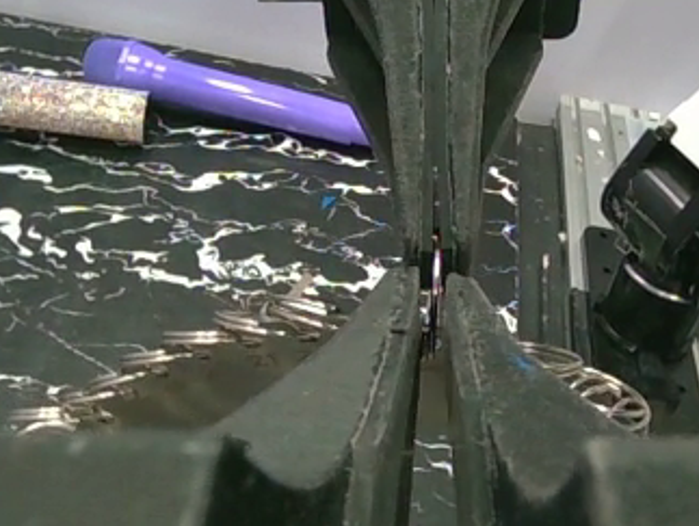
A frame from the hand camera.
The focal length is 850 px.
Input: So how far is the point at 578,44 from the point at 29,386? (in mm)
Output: distance from the point at 578,44 to the point at 29,386 is roughly 527 millimetres
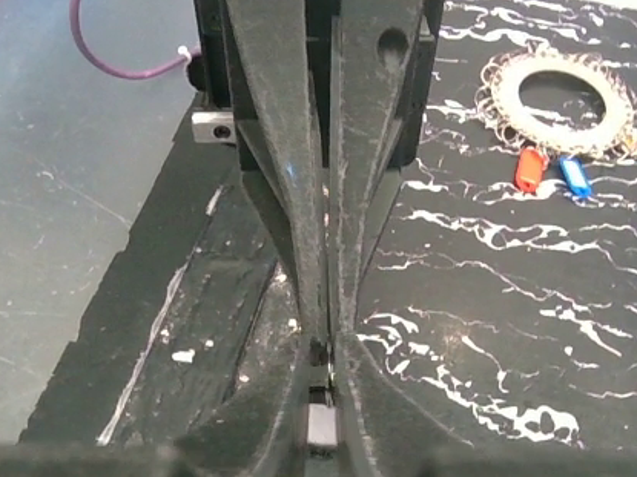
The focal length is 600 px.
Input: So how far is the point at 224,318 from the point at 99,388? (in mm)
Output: distance from the point at 224,318 to the point at 99,388 is roughly 99 millimetres
